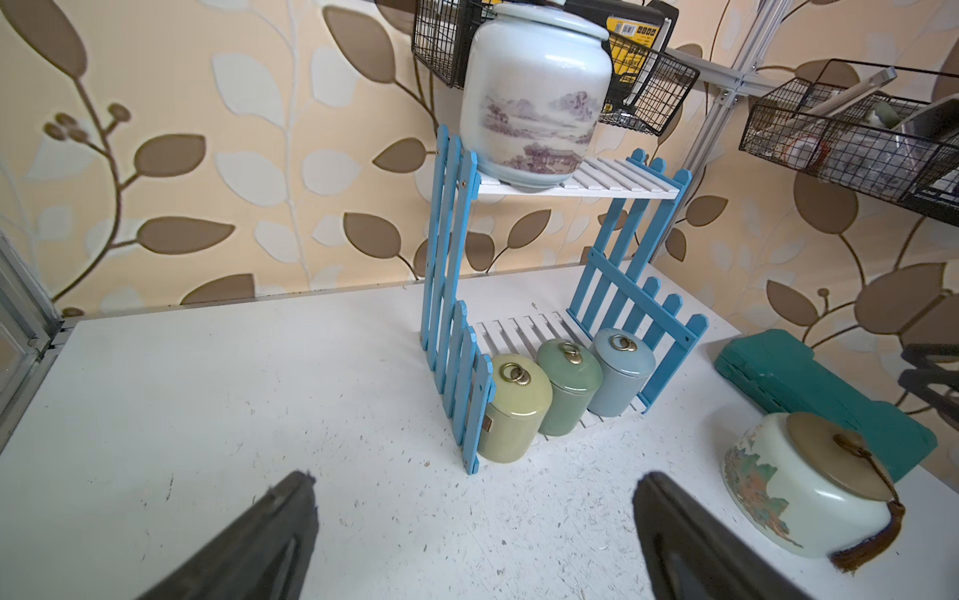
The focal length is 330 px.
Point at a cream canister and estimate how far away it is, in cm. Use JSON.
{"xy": [795, 494], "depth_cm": 36.2}
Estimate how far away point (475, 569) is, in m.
0.311
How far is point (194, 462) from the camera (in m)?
0.335
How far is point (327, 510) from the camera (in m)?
0.325
